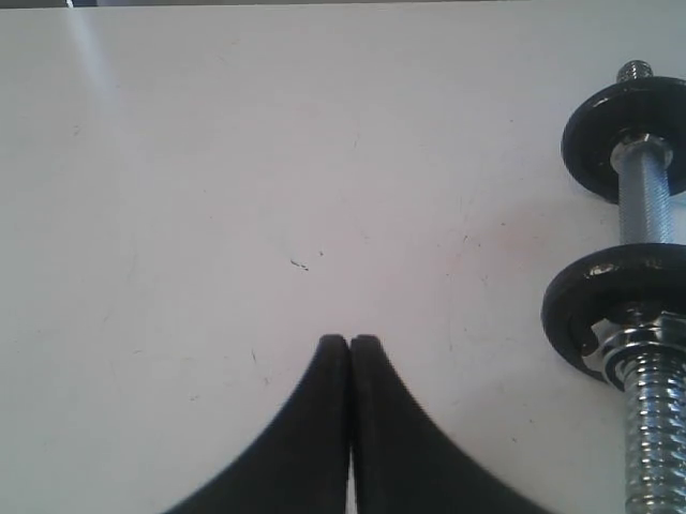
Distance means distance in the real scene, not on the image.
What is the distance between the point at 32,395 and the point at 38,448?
30 millimetres

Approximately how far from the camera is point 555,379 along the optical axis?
0.26 meters

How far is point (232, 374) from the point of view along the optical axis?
26.3 centimetres

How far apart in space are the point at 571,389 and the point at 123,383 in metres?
0.22

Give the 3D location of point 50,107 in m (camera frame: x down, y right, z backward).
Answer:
(-0.114, -0.264, -0.485)

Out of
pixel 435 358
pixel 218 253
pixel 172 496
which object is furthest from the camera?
pixel 218 253

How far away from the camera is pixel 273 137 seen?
44.0cm

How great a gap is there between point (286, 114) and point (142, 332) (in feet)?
0.83

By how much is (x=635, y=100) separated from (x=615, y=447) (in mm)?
191

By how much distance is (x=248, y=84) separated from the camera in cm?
51.7

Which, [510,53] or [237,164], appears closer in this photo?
[237,164]

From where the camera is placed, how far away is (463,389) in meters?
0.26

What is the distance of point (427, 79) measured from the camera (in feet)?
1.70

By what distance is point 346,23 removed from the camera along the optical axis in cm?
63.4

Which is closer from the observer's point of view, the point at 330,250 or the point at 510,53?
the point at 330,250

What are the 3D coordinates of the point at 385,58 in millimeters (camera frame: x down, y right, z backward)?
(-184, 47, -558)

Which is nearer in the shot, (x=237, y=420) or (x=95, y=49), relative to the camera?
(x=237, y=420)

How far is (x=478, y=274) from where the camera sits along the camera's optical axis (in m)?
0.31

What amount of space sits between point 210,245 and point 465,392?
179 mm

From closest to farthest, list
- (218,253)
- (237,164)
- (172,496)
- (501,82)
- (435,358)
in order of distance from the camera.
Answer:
(172,496)
(435,358)
(218,253)
(237,164)
(501,82)

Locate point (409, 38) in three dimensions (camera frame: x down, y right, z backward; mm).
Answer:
(-220, 78, -597)

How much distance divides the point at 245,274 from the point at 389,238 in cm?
9.4

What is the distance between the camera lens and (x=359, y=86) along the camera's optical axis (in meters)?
0.51
